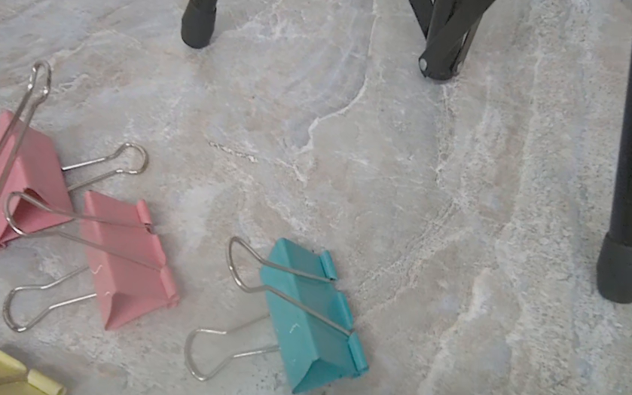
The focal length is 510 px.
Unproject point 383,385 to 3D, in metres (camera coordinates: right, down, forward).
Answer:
(0.025, 0.063, 0.180)

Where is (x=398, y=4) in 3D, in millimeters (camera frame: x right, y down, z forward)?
(58, -124, 349)

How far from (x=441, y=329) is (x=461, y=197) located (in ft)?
0.219

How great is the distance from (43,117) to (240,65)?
106 mm

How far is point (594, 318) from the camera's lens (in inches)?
7.68

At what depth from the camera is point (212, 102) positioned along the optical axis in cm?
28.1

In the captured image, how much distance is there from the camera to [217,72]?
29.8cm

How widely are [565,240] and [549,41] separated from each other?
16.0cm

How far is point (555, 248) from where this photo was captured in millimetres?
217

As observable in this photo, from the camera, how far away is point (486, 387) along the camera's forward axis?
17.9cm

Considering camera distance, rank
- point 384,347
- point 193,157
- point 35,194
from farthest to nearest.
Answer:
point 193,157 > point 35,194 > point 384,347

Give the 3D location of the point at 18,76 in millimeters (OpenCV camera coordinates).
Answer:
(-165, -63, 296)

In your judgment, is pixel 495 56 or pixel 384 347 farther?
pixel 495 56

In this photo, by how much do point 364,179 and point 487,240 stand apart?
0.063 meters

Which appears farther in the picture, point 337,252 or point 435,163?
point 435,163

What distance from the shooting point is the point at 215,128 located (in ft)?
0.879

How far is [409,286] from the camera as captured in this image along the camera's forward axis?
206mm

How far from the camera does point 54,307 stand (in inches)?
7.95

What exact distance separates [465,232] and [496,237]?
14 millimetres

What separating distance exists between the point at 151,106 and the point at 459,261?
177mm

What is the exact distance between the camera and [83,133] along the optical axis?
265 millimetres

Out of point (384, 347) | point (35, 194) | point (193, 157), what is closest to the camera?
point (384, 347)
